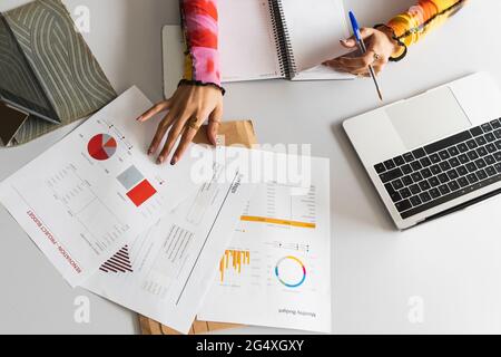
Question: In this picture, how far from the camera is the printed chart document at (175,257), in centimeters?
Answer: About 112.9 centimeters.

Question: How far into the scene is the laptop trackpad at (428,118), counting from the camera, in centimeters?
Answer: Maybe 124.9 centimeters.

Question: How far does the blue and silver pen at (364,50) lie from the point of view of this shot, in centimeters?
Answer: 124.6 centimeters, roughly.

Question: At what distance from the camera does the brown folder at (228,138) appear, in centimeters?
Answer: Estimated at 120.3 centimeters.

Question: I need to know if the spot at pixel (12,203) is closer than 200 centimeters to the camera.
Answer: Yes

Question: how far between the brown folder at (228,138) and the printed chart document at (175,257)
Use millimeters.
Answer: Roughly 220 millimeters.

